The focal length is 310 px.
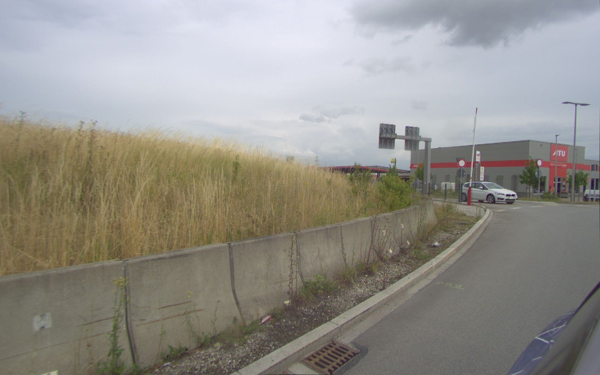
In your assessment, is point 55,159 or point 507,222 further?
point 507,222

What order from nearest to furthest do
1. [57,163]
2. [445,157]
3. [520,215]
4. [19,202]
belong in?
[19,202]
[57,163]
[520,215]
[445,157]

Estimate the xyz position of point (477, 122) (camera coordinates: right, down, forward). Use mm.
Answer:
(11284, -3687, 19246)

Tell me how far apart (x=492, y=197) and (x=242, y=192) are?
21682mm

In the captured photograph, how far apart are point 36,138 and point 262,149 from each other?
5.67m

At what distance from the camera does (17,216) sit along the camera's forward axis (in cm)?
351

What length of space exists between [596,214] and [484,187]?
9995mm

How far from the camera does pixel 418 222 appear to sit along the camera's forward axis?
7.50m

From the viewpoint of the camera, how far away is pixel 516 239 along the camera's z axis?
7522 mm

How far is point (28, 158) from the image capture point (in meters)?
5.07

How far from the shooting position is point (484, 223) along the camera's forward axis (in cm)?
1015

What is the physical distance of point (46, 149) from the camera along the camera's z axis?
579 cm

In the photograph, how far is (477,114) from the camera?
63.0 feet

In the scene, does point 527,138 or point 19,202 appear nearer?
point 19,202

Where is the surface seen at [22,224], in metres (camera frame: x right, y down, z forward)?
(-2.71, 0.38, 3.07)

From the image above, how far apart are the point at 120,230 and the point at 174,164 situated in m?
4.32

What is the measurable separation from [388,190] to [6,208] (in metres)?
7.84

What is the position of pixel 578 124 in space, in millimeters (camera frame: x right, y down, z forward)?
(23169, -4648, 25425)

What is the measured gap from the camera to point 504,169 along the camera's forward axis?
53094 millimetres

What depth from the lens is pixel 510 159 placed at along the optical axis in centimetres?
5221

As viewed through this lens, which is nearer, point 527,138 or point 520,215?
point 520,215

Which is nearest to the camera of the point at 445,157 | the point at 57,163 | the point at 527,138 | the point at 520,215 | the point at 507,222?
the point at 57,163

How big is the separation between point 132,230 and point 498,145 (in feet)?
205
